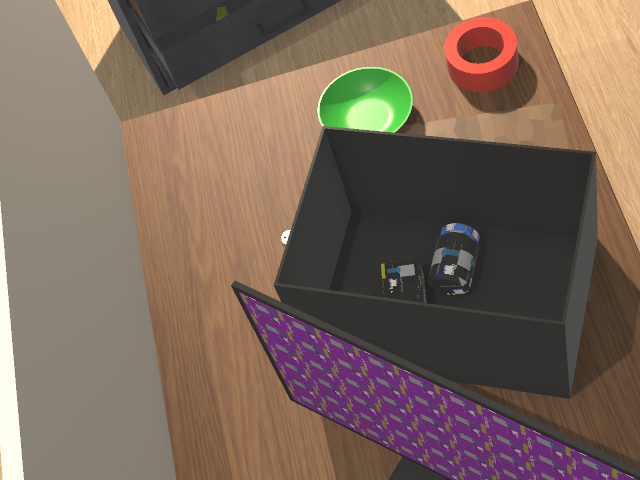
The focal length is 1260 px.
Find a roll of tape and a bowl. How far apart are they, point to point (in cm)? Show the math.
Roll of tape: at (479, 37), depth: about 205.6 cm
Bowl: at (366, 100), depth: about 205.7 cm
Offset in the image plane: about 21.1 cm
Depth offset = 205.7 - 205.6 = 0.1 cm
Total distance = sqrt(offset in the image plane^2 + depth offset^2) = sqrt(21.1^2 + 0.1^2) = 21.1 cm
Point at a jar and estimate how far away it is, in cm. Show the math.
Pixel: (454, 260)
Opposite edges: (446, 295), (463, 224)
Size in the image = sqrt((463 - 446)^2 + (295 - 224)^2) = 73 px
Real size: about 10.6 cm
Distance from the camera = focal length * real size / size in the image = 1260 * 10.6 / 73 = 183.0 cm
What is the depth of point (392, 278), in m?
1.815
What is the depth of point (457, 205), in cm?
185.8
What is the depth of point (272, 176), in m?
2.020
